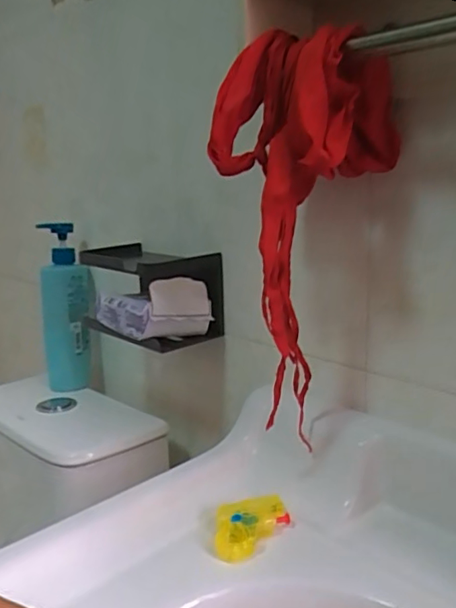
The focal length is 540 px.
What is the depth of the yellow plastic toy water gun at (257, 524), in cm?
48.3
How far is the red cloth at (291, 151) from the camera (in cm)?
48.6
